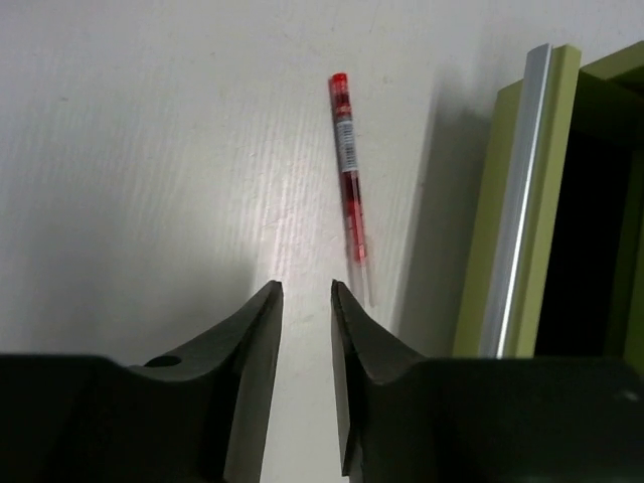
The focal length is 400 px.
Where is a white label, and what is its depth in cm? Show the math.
Pixel: (345, 126)
Edge pixels: (343, 121), (348, 171)
Apparent span = sqrt((348 - 343)^2 + (171 - 121)^2) = 50 px
Physical span: about 3.0 cm
Depth = focal length * physical span / apparent span = 400 * 3.0 / 50 = 24.0 cm
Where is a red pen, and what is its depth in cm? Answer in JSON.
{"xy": [340, 103], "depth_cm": 23.2}
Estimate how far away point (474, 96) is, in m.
0.270
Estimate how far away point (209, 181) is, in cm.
21.6
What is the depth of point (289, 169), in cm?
23.0
